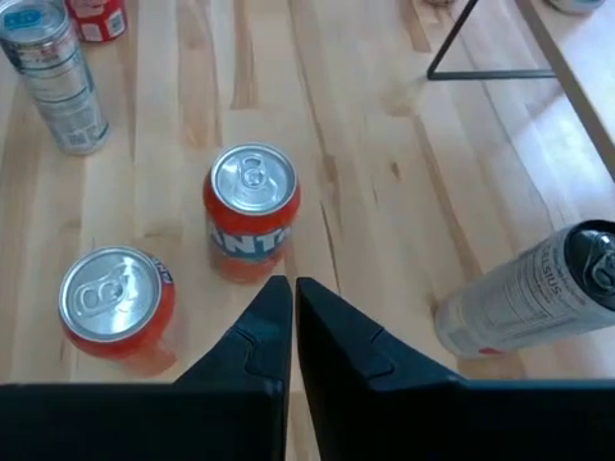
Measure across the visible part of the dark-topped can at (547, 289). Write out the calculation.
Real size ≈ 5.5 cm
Endpoints: (536, 246), (559, 336)
Size in pixels = √((559 − 536)² + (336 − 246)²) = 93 px
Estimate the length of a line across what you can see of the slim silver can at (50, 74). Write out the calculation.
Real size ≈ 4.9 cm
Endpoints: (27, 86), (83, 58)
Size in pixels = √((83 − 27)² + (86 − 58)²) = 63 px
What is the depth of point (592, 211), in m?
0.422
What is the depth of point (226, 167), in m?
0.268
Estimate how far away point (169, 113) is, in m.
0.433
